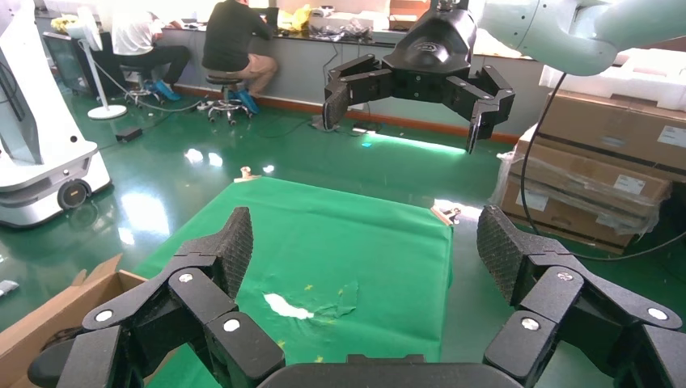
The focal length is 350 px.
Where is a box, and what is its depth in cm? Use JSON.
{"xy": [618, 131], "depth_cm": 156.7}
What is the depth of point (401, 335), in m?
0.583
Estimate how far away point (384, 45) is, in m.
2.704
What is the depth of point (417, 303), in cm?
63.9
